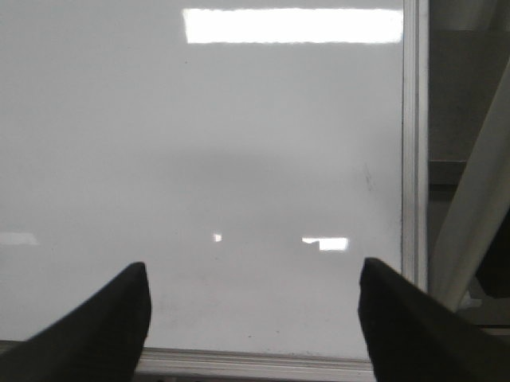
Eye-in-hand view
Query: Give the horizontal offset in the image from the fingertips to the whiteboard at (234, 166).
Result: 1.7cm left
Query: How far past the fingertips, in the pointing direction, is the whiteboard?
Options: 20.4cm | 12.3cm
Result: 20.4cm
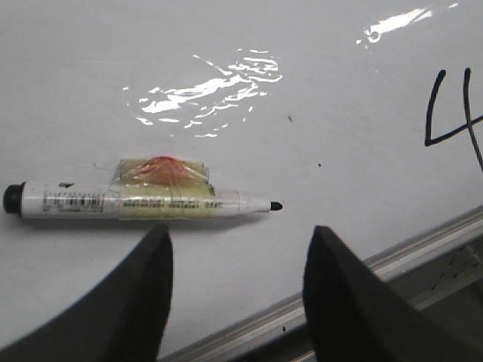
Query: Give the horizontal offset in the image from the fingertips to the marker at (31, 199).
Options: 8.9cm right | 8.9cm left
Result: 8.9cm left
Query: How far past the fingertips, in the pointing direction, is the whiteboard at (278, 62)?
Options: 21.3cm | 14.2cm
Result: 14.2cm
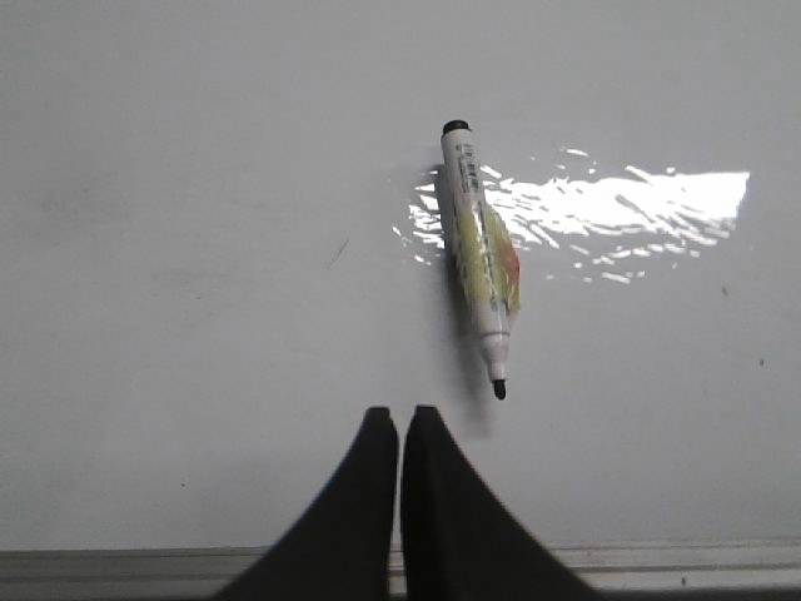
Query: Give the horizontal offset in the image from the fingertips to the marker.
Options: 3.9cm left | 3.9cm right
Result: 3.9cm right
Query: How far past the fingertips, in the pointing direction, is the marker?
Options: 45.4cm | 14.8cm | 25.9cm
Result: 14.8cm
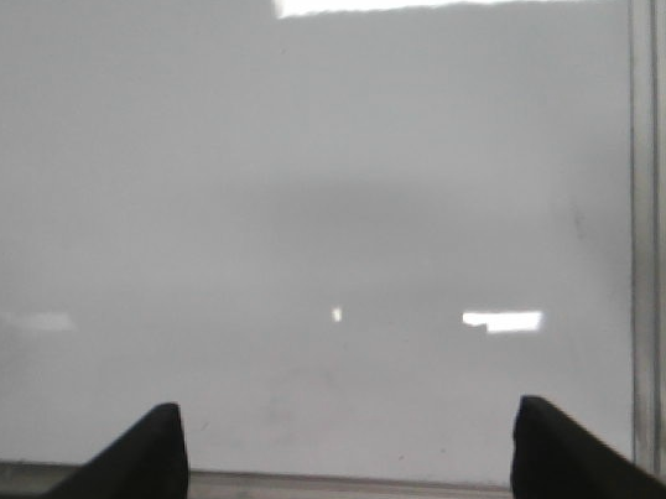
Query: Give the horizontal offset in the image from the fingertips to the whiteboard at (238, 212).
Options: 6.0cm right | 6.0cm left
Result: 6.0cm left
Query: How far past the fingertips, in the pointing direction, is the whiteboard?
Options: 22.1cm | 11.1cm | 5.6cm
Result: 22.1cm
